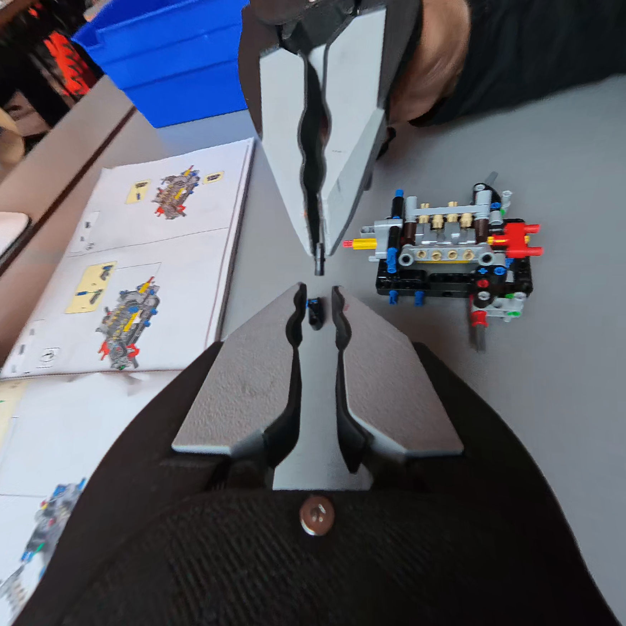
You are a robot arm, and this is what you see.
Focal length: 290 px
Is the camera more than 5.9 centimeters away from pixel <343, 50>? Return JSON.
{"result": true}
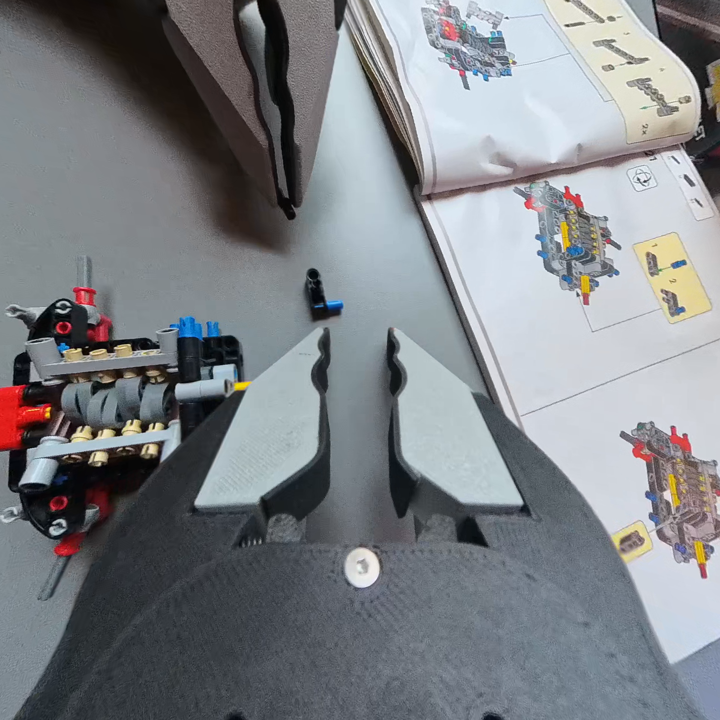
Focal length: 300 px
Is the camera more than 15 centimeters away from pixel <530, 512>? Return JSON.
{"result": false}
